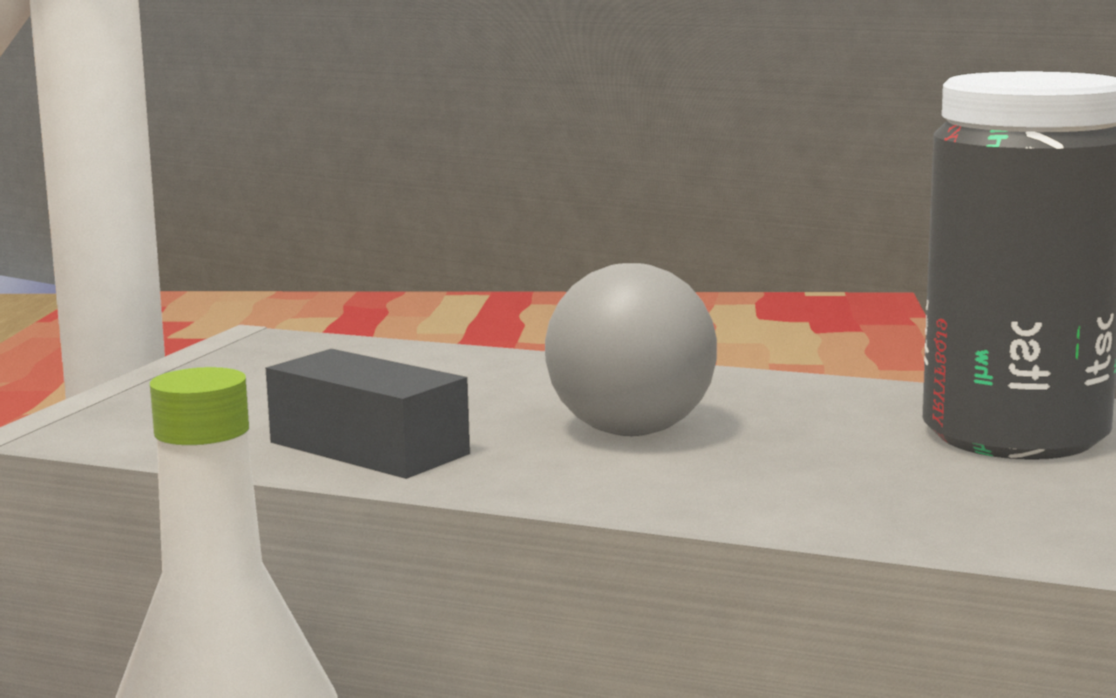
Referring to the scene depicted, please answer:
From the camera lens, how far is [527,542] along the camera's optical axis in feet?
1.814

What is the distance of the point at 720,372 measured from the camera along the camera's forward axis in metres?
0.722

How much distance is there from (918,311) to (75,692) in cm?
136.8

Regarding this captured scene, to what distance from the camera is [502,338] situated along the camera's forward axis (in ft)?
5.829

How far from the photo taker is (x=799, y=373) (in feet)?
2.352

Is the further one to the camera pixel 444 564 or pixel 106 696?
pixel 106 696

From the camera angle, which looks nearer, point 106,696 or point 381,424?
point 381,424

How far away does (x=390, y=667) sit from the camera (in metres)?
0.587

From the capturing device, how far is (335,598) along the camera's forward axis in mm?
588

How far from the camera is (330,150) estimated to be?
4.681m

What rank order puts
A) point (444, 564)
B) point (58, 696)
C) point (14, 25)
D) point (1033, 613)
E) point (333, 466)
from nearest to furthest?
point (1033, 613), point (444, 564), point (333, 466), point (58, 696), point (14, 25)

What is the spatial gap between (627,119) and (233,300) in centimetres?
223.0

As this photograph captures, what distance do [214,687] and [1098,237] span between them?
0.339 metres

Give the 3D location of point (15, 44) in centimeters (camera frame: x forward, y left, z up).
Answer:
(539.5, 179.4, 100.7)

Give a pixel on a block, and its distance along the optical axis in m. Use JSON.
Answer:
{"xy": [369, 412], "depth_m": 0.596}

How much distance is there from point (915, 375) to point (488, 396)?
99.1 cm

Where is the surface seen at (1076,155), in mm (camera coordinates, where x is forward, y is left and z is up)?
(565, -179, 67)

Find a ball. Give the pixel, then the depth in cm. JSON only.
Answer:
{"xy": [630, 349], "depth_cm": 59.8}

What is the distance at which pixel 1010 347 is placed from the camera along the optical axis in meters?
0.585
